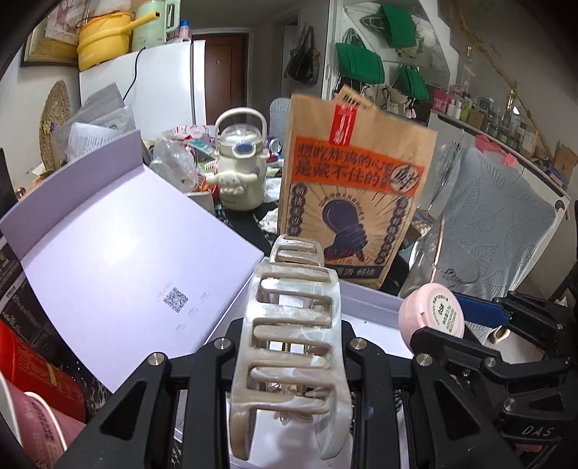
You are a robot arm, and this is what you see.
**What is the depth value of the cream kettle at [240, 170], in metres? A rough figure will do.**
0.36 m.

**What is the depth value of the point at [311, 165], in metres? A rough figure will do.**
0.19 m.

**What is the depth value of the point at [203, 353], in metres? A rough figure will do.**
0.07 m.

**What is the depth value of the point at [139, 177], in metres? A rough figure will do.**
0.24 m.

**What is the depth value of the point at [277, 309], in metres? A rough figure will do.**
0.07 m.

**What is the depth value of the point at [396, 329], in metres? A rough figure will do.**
0.25 m.

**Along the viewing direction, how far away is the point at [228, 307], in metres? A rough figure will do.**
0.21 m.

